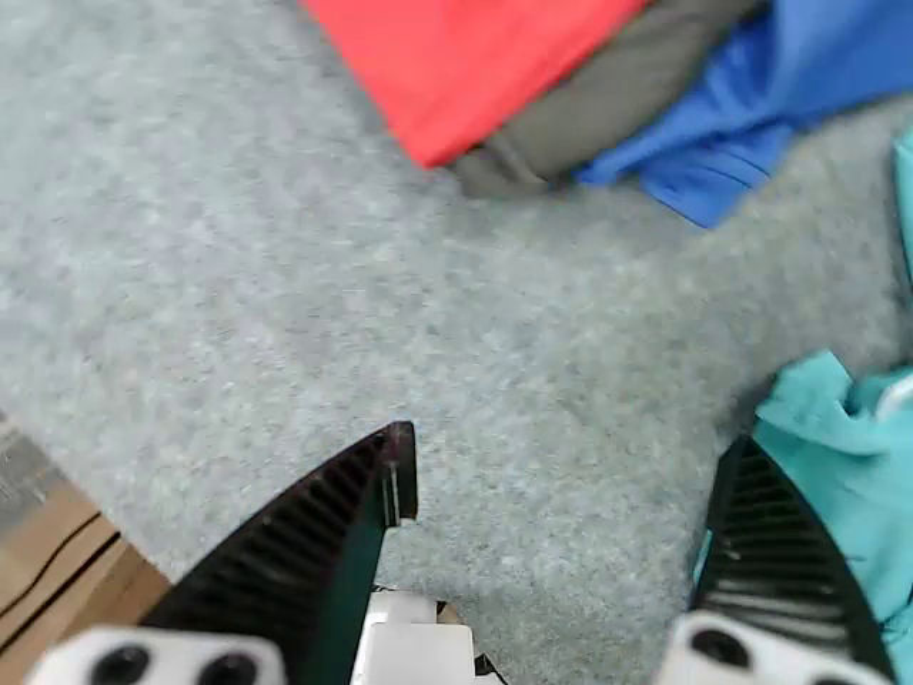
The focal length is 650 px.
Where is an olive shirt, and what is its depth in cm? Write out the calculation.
Location: (614, 100)
Endpoints: (586, 61), (640, 128)
Size in the image = √((640 − 586)² + (128 − 61)²) = 86 px
Real size ≈ 2.2 cm
Depth = focal length × real size ÷ size in the image = 650 × 2.2 ÷ 86 = 16.6 cm
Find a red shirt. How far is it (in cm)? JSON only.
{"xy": [457, 59], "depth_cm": 17.5}
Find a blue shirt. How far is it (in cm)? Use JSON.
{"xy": [813, 86], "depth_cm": 17.7}
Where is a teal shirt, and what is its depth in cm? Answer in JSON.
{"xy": [856, 444], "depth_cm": 23.2}
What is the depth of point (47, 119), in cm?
21.4
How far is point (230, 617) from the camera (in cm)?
8.2
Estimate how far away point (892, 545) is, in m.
0.254
